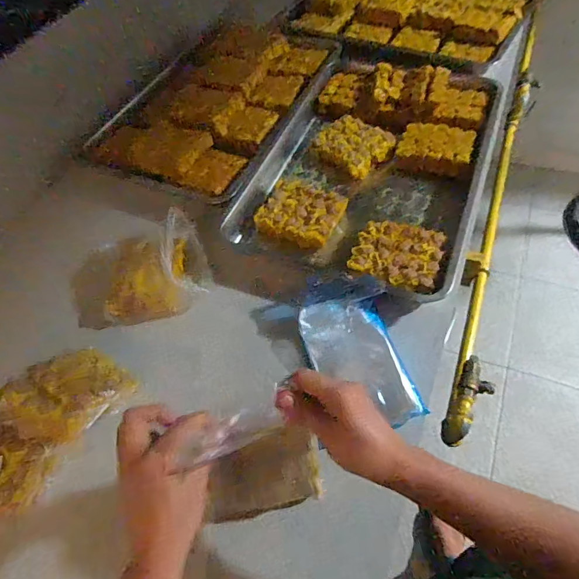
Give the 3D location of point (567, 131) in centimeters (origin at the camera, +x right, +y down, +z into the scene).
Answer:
(120.4, -68.2, 182.2)

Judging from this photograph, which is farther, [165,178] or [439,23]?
[439,23]

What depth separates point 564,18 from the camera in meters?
1.574

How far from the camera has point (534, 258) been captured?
5.845 feet

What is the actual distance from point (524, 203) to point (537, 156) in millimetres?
231

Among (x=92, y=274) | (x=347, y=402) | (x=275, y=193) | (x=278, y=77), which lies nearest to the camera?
(x=347, y=402)

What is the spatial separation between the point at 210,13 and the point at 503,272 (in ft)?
5.141

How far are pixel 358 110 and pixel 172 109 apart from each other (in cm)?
40.1

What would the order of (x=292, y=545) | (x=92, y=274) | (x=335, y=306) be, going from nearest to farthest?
(x=292, y=545)
(x=335, y=306)
(x=92, y=274)

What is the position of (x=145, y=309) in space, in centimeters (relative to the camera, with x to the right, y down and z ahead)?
(-23.7, 3.2, 69.4)

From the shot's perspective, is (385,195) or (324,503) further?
(385,195)

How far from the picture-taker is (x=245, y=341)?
0.656 metres

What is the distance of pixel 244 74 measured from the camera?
0.987 metres

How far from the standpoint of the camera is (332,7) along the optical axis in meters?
1.145

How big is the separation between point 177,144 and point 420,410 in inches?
26.60

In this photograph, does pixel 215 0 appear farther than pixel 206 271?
Yes

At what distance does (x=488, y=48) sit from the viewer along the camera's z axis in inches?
37.53

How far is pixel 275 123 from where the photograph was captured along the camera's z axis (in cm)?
90.0

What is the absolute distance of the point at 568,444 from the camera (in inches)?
57.70

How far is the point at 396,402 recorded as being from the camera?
55.0 cm

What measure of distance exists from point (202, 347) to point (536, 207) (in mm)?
2029

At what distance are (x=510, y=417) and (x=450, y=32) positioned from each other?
49.95 inches

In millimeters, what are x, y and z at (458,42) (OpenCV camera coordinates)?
(402, -586, 998)
